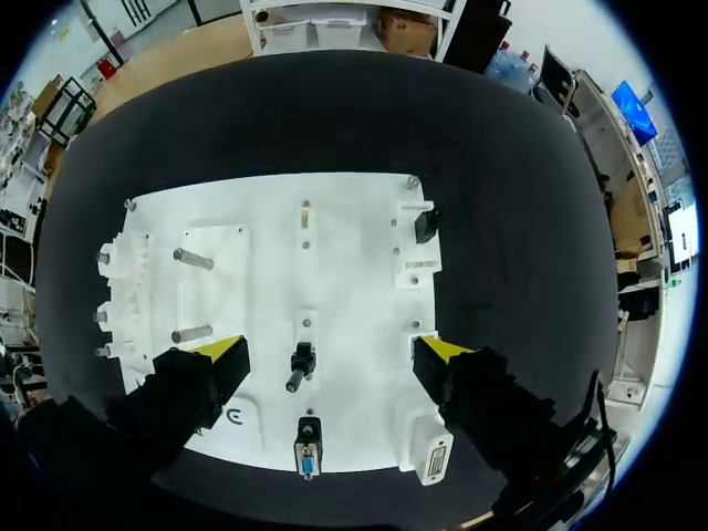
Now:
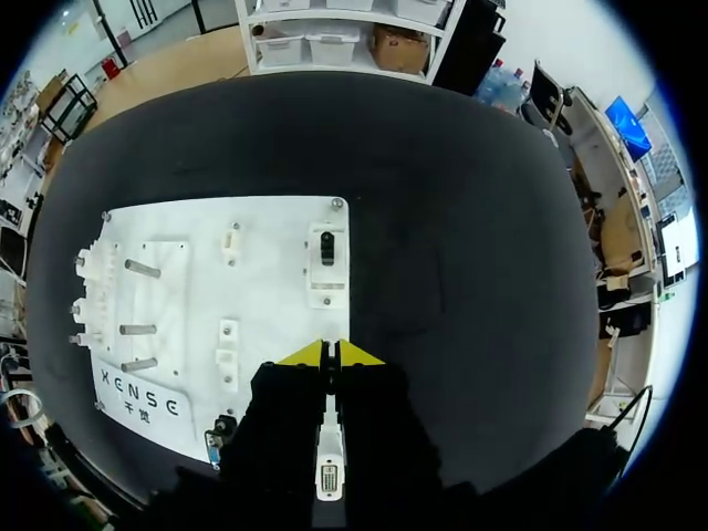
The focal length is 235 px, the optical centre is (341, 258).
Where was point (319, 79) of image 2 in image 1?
[359, 58]
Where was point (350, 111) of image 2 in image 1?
[400, 91]
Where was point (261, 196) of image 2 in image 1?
[330, 173]
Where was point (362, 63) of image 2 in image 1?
[371, 46]
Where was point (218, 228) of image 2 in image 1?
[283, 208]
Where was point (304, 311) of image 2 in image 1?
[392, 292]
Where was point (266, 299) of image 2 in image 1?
[349, 282]
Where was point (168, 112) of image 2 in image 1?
[193, 91]
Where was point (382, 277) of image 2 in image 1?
[457, 254]
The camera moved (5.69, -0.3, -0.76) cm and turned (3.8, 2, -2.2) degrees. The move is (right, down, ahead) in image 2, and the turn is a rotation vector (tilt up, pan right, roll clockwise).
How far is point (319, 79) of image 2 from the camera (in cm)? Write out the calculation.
Match in image 1: (359, 58)
Lens distortion: too large to triangulate
Depth by eye ≈ 25.1 cm
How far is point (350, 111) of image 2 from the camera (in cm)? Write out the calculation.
Match in image 1: (400, 91)
Lens distortion: too large to triangulate
Depth by eye ≈ 23.6 cm
